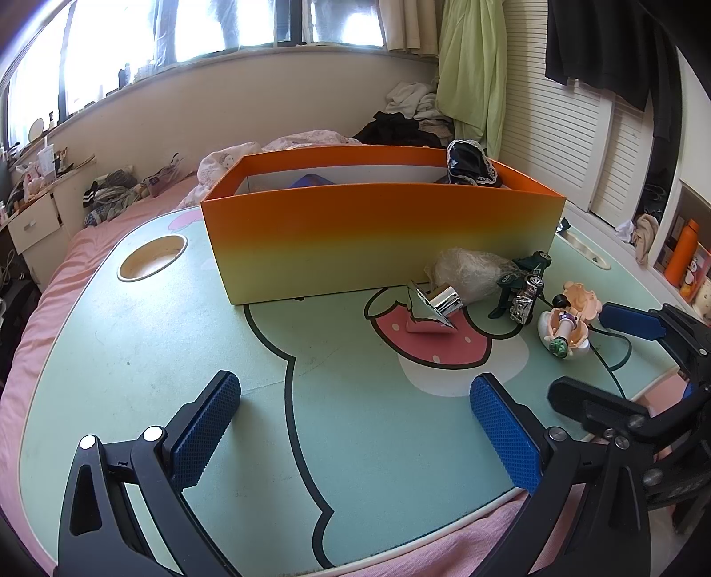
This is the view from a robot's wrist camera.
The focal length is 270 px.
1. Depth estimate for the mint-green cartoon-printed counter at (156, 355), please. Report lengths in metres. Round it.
0.12
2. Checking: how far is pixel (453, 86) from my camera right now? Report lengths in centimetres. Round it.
84
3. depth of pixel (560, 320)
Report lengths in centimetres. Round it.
12
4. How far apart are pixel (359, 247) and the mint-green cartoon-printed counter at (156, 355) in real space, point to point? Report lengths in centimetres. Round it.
13
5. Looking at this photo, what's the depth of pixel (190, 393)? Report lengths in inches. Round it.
4
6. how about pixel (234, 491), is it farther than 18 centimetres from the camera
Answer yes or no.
no
